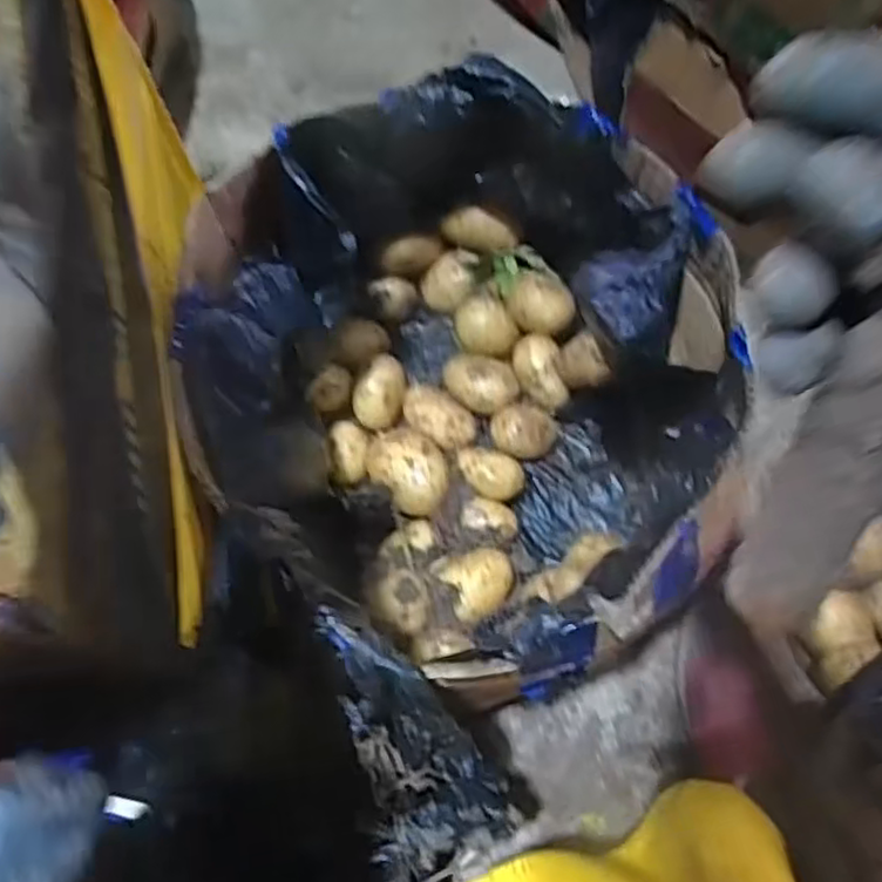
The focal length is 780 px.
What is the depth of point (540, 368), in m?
0.765
